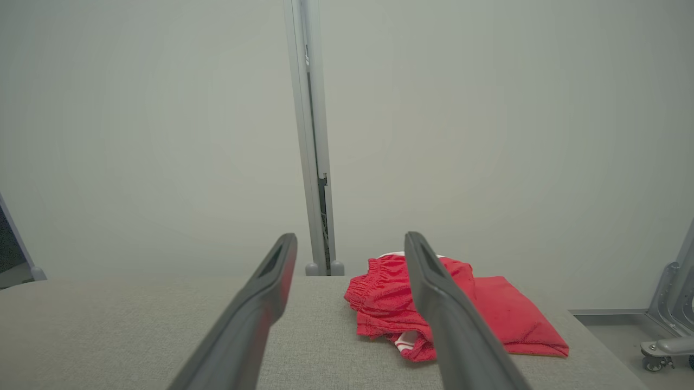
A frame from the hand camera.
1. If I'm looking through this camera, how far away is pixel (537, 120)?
approximately 59.7 cm
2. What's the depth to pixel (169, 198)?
approximately 71.0 cm
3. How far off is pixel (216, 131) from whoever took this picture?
approximately 65.6 cm
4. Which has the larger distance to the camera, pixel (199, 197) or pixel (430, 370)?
pixel (199, 197)
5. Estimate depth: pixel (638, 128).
approximately 57.4 cm
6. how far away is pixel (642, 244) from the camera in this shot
approximately 64.2 cm
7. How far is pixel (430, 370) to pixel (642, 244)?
approximately 76.5 cm
